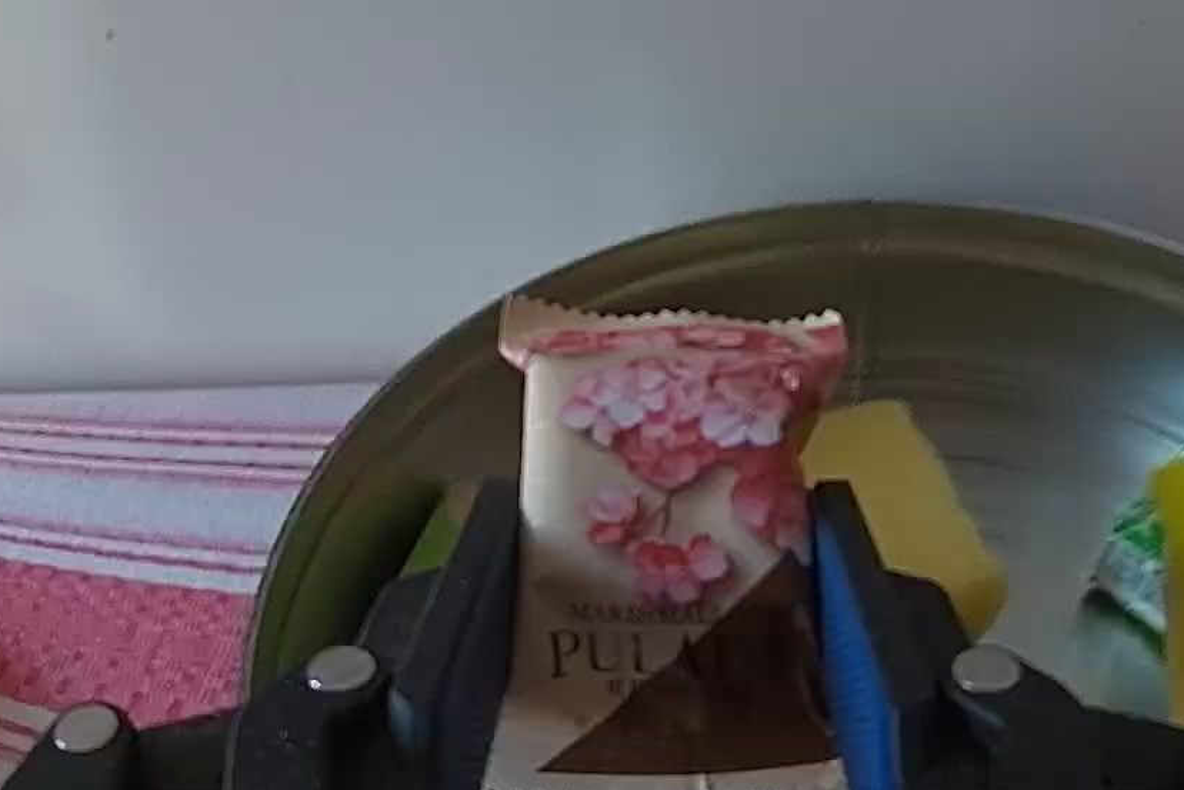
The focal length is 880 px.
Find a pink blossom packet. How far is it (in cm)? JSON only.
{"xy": [669, 672], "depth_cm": 9.8}
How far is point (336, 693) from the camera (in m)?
0.07
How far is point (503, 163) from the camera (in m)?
0.27
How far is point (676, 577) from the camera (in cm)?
10.2
